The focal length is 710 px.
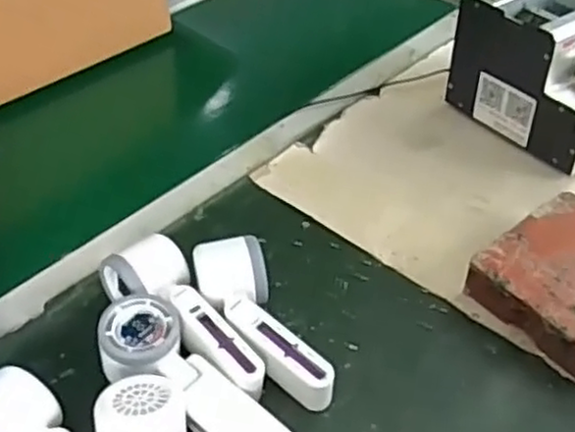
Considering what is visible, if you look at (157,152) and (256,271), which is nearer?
(256,271)

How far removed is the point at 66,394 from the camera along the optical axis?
0.56 meters

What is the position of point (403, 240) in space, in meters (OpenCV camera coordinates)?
(0.111, 0.023, 0.671)

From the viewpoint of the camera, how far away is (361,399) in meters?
0.55

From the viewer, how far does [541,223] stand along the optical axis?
0.62 metres

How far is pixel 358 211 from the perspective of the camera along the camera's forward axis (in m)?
0.70

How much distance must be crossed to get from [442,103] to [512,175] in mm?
135

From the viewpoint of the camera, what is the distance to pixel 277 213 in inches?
27.41

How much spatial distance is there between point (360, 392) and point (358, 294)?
98 millimetres

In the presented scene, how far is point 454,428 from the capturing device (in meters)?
0.53

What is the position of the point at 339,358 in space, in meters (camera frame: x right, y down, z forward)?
(0.042, 0.115, 0.575)

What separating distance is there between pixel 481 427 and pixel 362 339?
11.6 centimetres

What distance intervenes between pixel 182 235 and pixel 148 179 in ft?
1.18

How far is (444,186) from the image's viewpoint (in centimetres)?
73.3

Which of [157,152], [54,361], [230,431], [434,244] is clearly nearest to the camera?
[230,431]

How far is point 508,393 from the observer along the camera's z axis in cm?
54.6

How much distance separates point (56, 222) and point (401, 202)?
1.538 feet

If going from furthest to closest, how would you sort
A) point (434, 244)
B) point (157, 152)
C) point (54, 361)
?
point (157, 152) → point (434, 244) → point (54, 361)

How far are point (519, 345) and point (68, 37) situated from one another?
0.61 m

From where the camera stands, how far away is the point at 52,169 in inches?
35.77

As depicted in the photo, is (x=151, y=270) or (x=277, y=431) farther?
(x=151, y=270)

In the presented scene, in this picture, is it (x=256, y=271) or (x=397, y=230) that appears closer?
(x=256, y=271)

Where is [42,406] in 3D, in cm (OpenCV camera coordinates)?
(-16.7, 13.0, 49.7)
